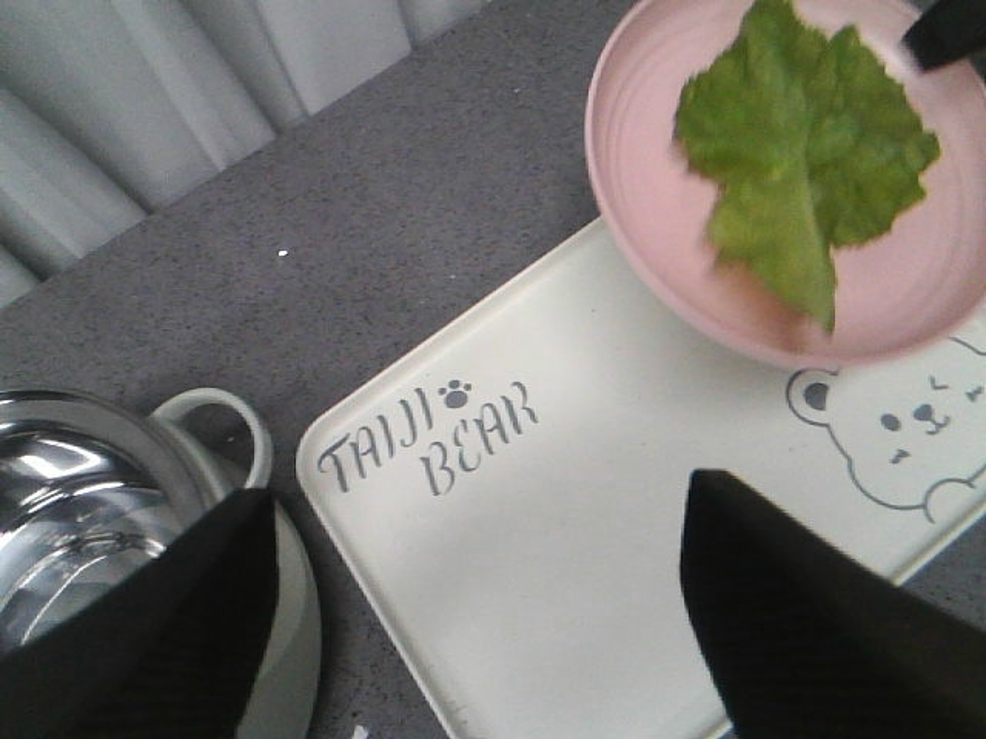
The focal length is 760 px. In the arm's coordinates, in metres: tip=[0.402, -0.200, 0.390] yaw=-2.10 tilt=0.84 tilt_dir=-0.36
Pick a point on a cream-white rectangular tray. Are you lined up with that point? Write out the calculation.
Cream-white rectangular tray: pixel (498, 485)
Going straight down, the gripper lands at: (569, 651)
Offset right in the image ≈ -0.037 m
Offset up in the image ≈ 0.089 m
Image right, in the arm's axes = (cos(yaw), sin(yaw)) = (cos(-2.10), sin(-2.10)) = (-0.505, -0.863)
Image up, in the arm's axes = (-sin(yaw), cos(yaw)) = (0.863, -0.505)
Move = offset right × image right + offset up × image up = -0.037 × (-0.505, -0.863) + 0.089 × (0.863, -0.505) = (0.095, -0.013) m
Goal = tip + move = (0.402, -0.200) + (0.095, -0.013) = (0.497, -0.213) m
Distance to move = √(0.095² + (-0.013)²) = 0.096 m
Lined up (within 0.02 m)? 0.096 ≥ 0.02, so no
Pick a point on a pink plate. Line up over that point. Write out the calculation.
Pink plate: pixel (912, 284)
Going straight down, the gripper lands at: (569, 651)
Offset right in the image ≈ 0.170 m
Offset up in the image ≈ 0.151 m
Image right, in the arm's axes = (cos(yaw), sin(yaw)) = (cos(-2.10), sin(-2.10)) = (-0.505, -0.863)
Image up, in the arm's axes = (-sin(yaw), cos(yaw)) = (0.863, -0.505)
Move = offset right × image right + offset up × image up = 0.170 × (-0.505, -0.863) + 0.151 × (0.863, -0.505) = (0.044, -0.223) m
Goal = tip + move = (0.402, -0.200) + (0.044, -0.223) = (0.446, -0.423) m
Distance to move = √(0.044² + (-0.223)²) = 0.227 m
Lined up already (within 0.02 m)? 0.227 ≥ 0.02, so no
